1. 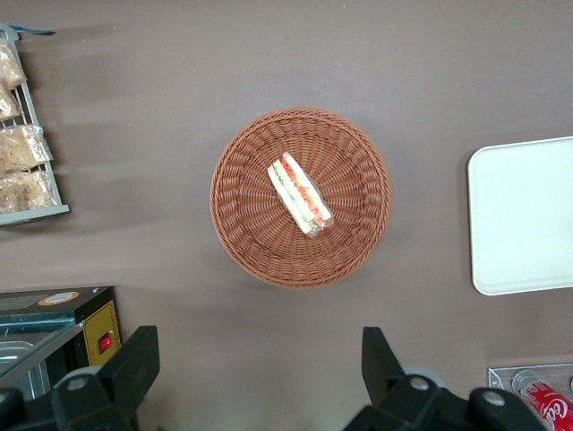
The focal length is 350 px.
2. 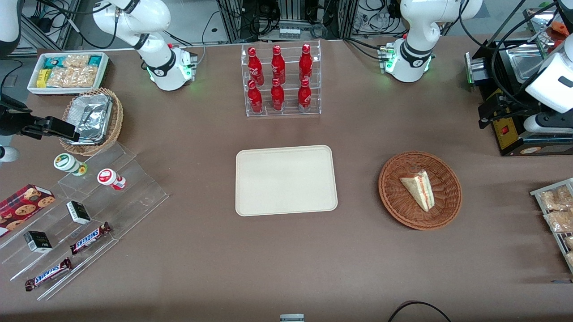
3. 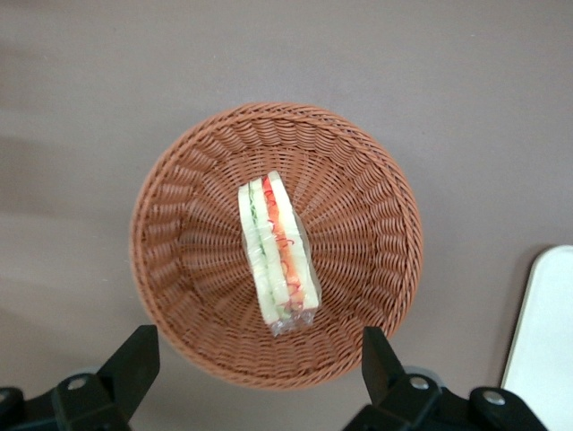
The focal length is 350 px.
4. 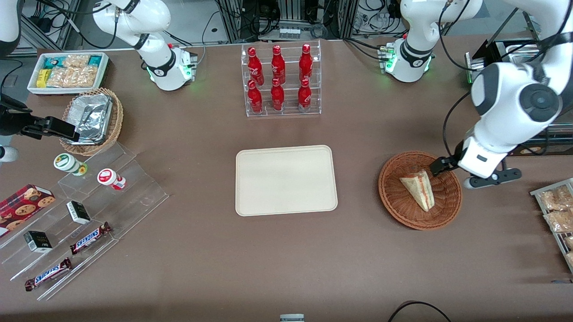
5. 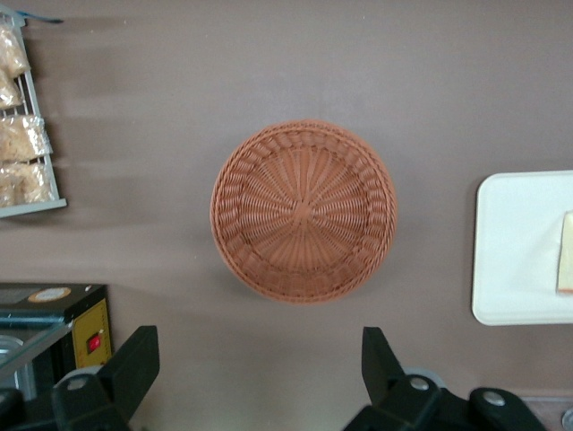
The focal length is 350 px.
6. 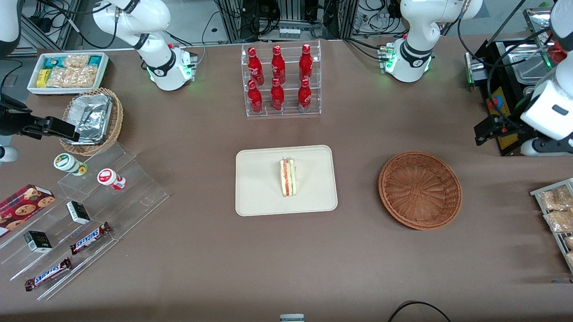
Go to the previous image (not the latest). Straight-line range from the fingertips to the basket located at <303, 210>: 17 inches.
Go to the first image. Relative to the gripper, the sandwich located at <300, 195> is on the right.
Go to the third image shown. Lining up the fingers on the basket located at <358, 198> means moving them 4 inches to the right and 2 inches up.
